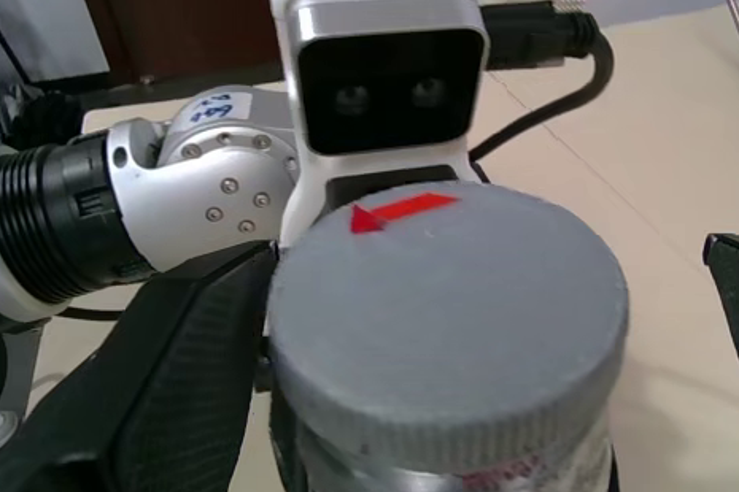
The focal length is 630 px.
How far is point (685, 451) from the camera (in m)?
0.307
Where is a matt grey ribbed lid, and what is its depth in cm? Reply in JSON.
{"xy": [447, 340], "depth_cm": 6.9}
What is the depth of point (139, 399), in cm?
6.0
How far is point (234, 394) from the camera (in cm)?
8.3
